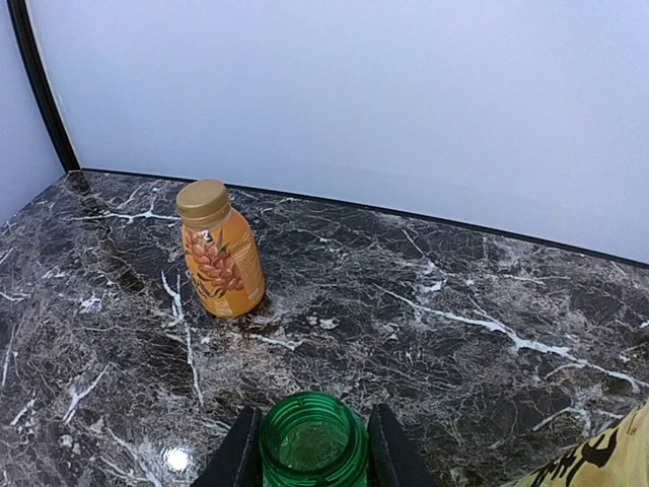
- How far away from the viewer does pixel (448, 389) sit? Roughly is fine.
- 9 inches.
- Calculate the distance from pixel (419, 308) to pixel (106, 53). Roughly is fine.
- 23 inches.
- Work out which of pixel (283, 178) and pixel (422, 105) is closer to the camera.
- Pixel (422, 105).
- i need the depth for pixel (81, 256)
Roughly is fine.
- 15 inches.
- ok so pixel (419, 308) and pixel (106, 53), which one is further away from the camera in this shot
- Pixel (106, 53).
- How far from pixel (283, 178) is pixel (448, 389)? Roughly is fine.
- 14 inches.
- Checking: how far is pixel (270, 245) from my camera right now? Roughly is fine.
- 15 inches.
